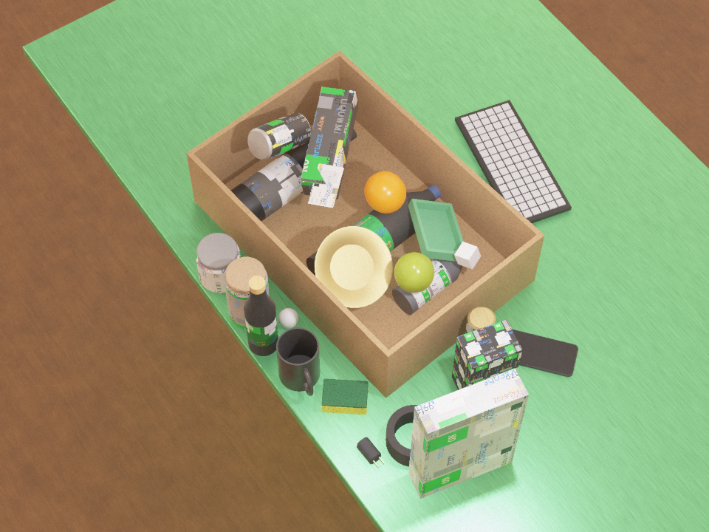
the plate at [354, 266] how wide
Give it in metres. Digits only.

0.16

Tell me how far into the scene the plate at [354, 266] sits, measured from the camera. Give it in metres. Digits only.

2.75

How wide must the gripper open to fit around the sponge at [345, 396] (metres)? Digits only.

0.09

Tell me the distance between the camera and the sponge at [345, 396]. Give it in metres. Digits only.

2.66

